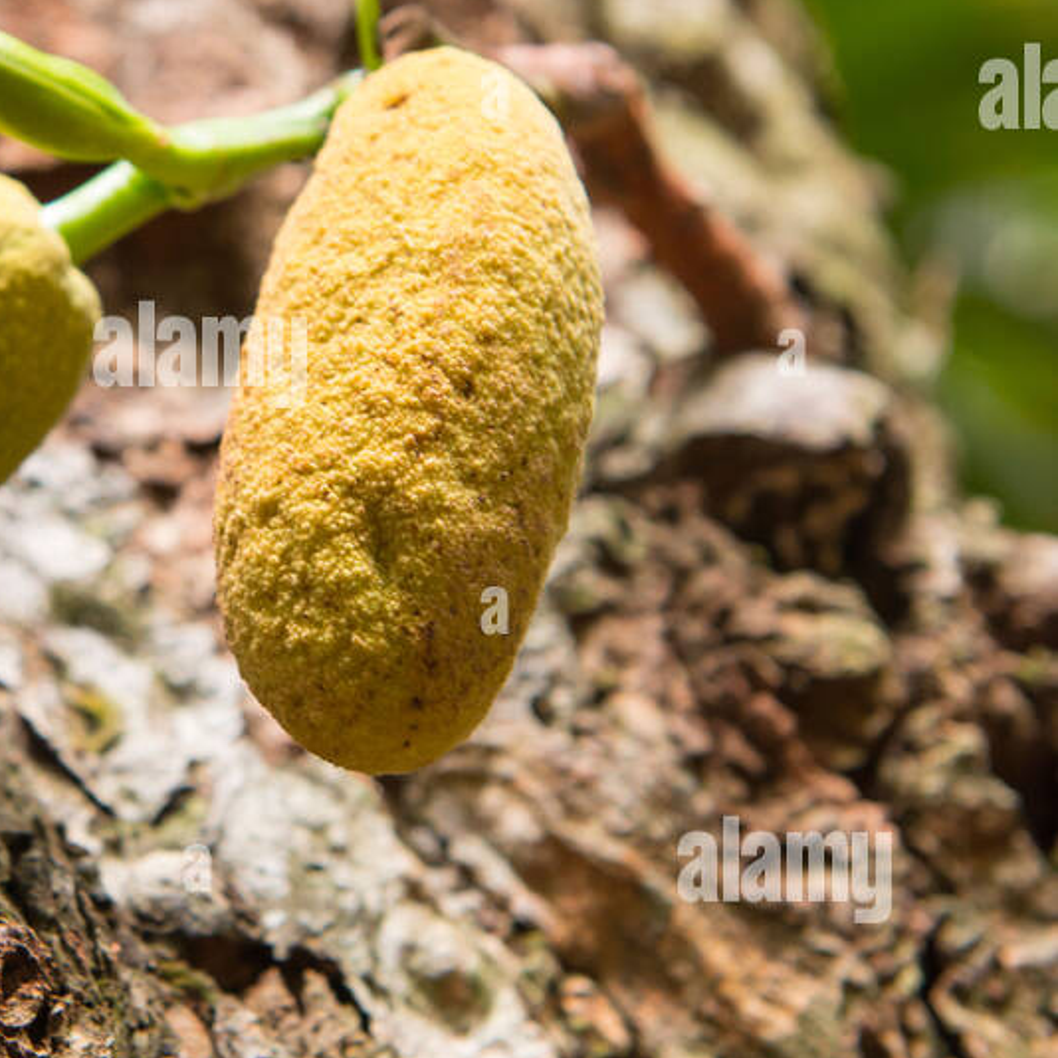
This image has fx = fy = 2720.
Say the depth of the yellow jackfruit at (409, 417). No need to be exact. 19 cm from the camera.
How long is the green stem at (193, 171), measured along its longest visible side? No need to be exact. It comes to about 3 cm.
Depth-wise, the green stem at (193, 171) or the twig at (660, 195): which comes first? The green stem sits closer.
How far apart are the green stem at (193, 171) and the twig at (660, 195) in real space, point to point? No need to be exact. 7 cm
